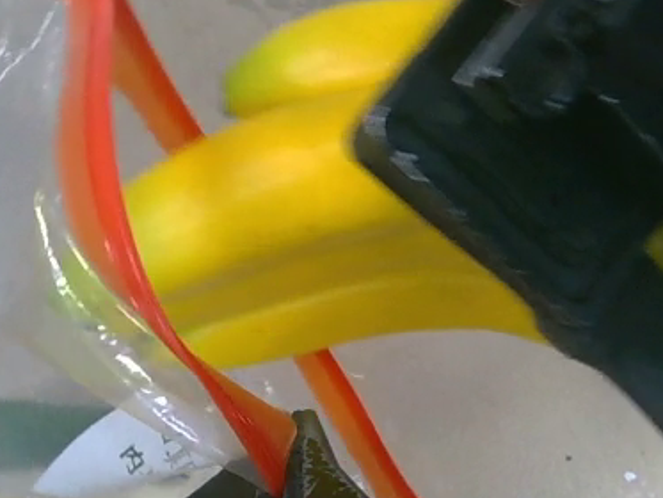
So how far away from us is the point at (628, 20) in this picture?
~96 millimetres
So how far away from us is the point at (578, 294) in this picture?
~116 millimetres
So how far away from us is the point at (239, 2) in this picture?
~400 millimetres
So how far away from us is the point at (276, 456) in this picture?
~112 millimetres
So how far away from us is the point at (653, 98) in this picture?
~98 millimetres
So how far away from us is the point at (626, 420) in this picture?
~359 millimetres
